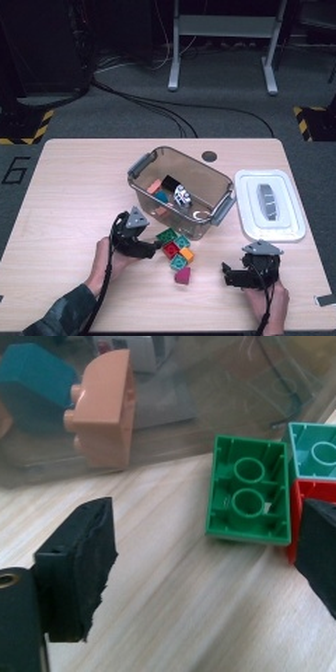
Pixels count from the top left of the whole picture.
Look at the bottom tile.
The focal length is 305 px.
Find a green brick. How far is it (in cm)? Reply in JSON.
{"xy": [248, 489], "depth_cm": 12.4}
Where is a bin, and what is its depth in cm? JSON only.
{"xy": [178, 413], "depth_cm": 12.7}
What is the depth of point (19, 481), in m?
0.144
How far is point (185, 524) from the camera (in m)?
0.142
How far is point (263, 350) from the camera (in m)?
0.107
